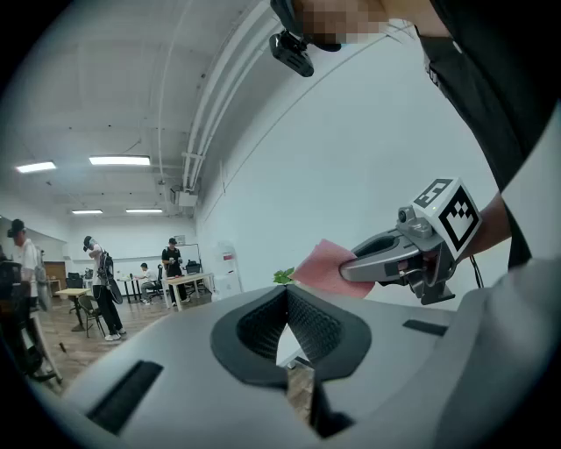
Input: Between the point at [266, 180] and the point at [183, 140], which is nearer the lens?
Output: point at [266, 180]
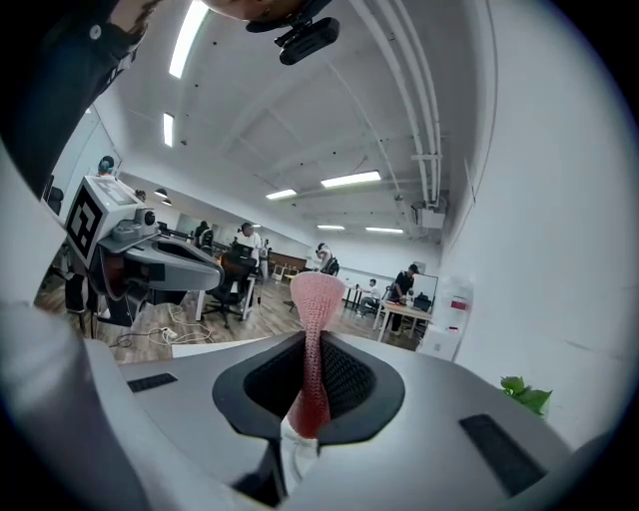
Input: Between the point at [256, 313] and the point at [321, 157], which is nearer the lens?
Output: point at [256, 313]
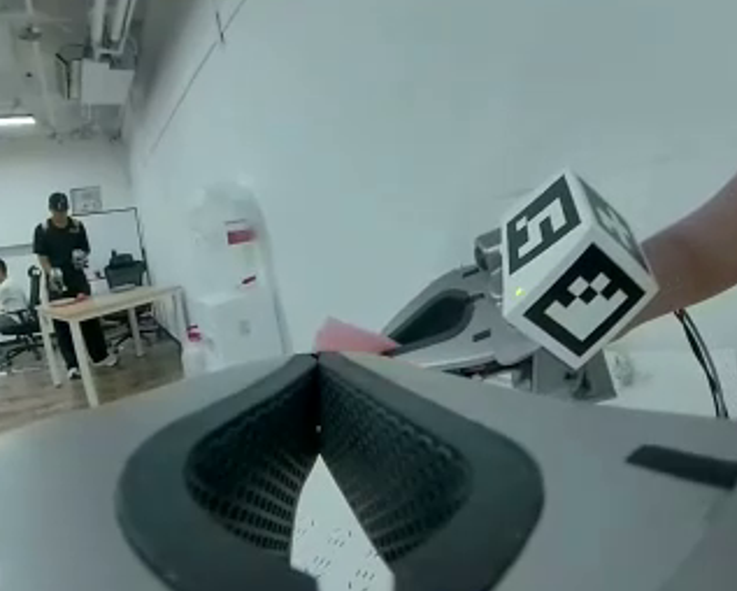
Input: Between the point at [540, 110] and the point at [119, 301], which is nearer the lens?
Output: point at [540, 110]
